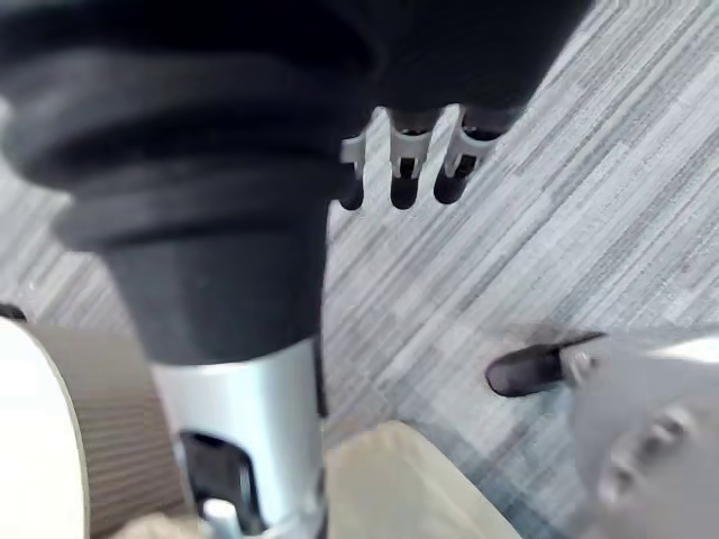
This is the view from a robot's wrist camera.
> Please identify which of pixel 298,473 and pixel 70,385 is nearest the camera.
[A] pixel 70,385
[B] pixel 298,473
[B] pixel 298,473
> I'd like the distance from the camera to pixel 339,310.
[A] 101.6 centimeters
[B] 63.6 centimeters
[B] 63.6 centimeters
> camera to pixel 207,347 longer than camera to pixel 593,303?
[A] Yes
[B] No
[B] No
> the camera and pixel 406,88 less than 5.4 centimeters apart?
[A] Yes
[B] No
[B] No
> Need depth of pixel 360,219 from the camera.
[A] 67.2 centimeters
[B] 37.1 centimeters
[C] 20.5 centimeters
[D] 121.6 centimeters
[A] 67.2 centimeters
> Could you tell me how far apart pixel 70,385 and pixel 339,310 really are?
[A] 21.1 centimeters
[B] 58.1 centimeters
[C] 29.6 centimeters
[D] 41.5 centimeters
[D] 41.5 centimeters
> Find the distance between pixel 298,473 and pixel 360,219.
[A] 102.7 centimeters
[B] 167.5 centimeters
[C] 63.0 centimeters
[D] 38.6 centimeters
[C] 63.0 centimeters
